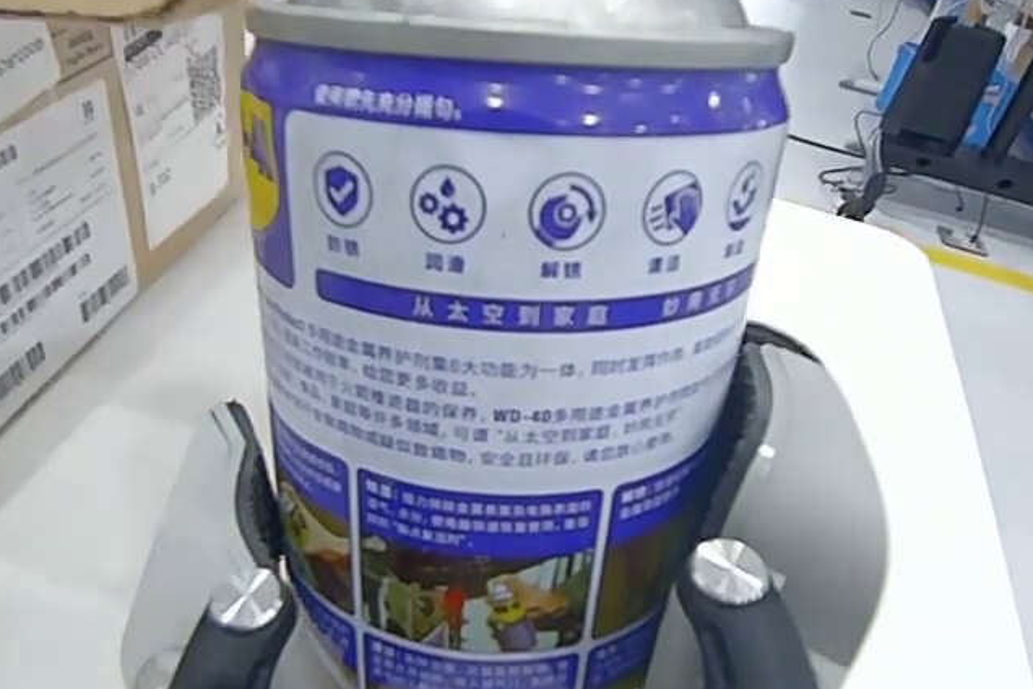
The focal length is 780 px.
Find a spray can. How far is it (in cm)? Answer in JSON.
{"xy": [514, 108], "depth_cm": 6.5}
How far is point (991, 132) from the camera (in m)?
1.932
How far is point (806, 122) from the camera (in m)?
2.469
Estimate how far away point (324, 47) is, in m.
0.069
